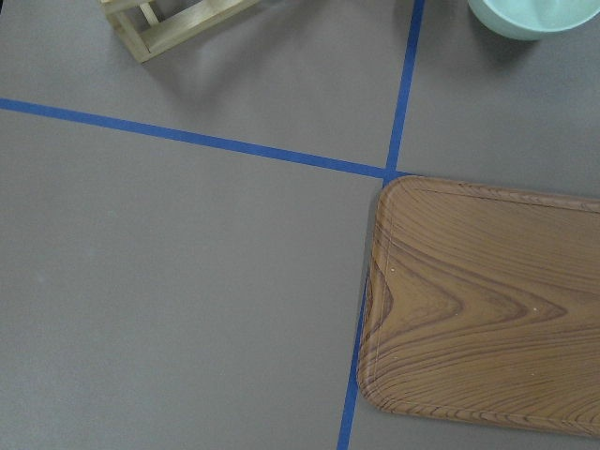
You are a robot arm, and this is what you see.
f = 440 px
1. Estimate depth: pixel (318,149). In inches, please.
Along the camera's viewing axis, pixel (318,149) is 16.4 in out.
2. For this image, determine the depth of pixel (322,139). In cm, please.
Along the camera's viewing axis, pixel (322,139) is 41.7 cm out.
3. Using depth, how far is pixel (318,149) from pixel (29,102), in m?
Measured point to point, pixel (318,149) and pixel (29,102) are 0.280 m apart.
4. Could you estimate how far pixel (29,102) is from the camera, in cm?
The estimated depth of pixel (29,102) from the camera is 41.5 cm.
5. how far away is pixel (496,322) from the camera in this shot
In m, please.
Pixel (496,322) appears at a camera distance of 0.396 m.
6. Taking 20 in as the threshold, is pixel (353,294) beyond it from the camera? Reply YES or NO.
NO
